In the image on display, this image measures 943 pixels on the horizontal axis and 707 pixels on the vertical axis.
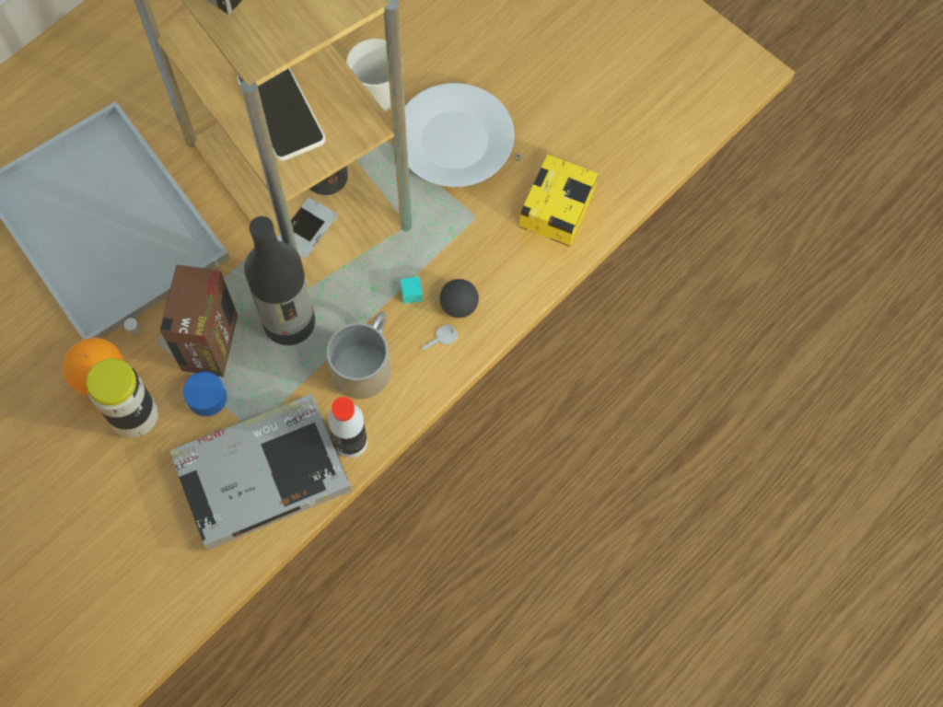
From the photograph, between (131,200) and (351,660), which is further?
(351,660)

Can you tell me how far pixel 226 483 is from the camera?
1786 mm

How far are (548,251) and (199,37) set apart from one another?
22.90 inches

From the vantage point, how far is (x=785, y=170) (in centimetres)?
302.4

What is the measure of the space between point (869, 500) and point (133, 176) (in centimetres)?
163.9

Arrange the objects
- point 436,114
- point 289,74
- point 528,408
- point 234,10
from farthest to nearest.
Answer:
point 528,408 > point 436,114 > point 289,74 > point 234,10

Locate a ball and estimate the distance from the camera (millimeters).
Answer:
[459, 298], 1863 millimeters

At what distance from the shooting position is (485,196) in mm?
1984

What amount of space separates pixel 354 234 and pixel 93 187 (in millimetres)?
401

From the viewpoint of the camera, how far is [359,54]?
1.985m

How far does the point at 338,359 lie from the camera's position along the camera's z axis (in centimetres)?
188.1

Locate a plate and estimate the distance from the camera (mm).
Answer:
(457, 134), 2018 mm

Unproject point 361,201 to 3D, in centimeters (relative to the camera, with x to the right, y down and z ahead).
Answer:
(-16.4, -22.7, 196.8)

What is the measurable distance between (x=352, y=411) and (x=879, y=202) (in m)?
1.740

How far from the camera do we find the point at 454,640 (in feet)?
8.614

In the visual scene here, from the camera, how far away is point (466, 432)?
9.134 ft

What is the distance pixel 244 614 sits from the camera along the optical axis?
2638mm

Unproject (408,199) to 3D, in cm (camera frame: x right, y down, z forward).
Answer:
(-9.0, -21.9, 187.2)

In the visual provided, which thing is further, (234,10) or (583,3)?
(583,3)
